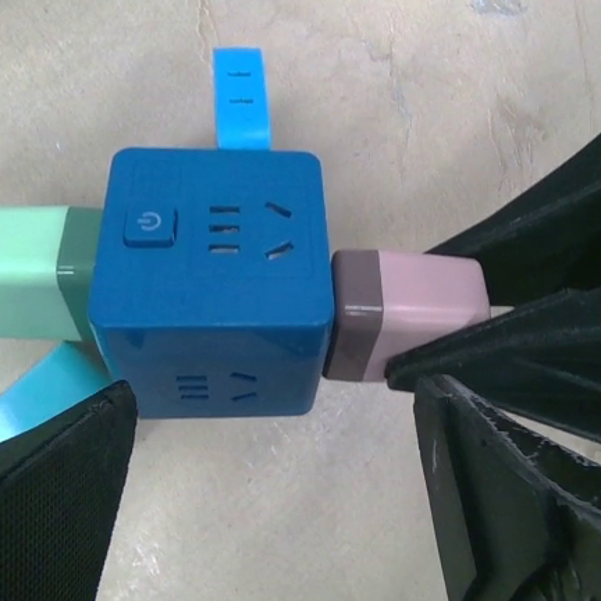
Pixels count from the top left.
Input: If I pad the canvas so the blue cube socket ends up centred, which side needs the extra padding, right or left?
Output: left
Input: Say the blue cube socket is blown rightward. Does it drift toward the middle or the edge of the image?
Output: the middle
